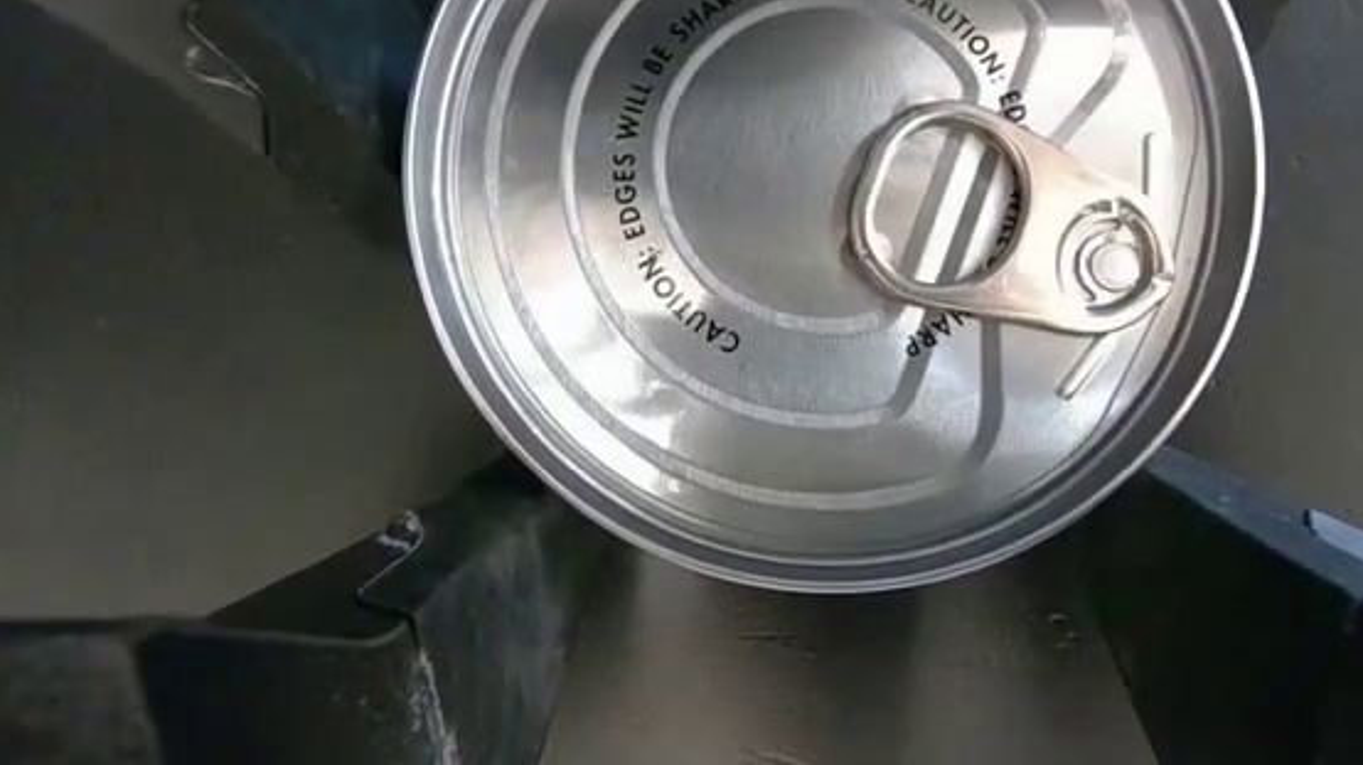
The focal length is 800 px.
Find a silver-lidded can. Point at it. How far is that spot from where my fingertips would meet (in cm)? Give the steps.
Where the fingertips would meet: at (854, 457), depth ≈ 10.9 cm
Silver-lidded can: at (758, 350), depth ≈ 8.5 cm
Forward = object depth - fingertip depth = 8.5 - 10.9 = -2.4 cm
Right of the fingertips ≈ -1.2 cm
Down from the fingertips ≈ -1.5 cm
Straight-line distance = √(forward² + right² + down²) = √((-2.4)² + (-1.2)² + (-1.5)²) = 3.1 cm
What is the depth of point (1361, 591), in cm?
6.0
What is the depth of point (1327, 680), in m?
0.061
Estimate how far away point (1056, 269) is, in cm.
8.1
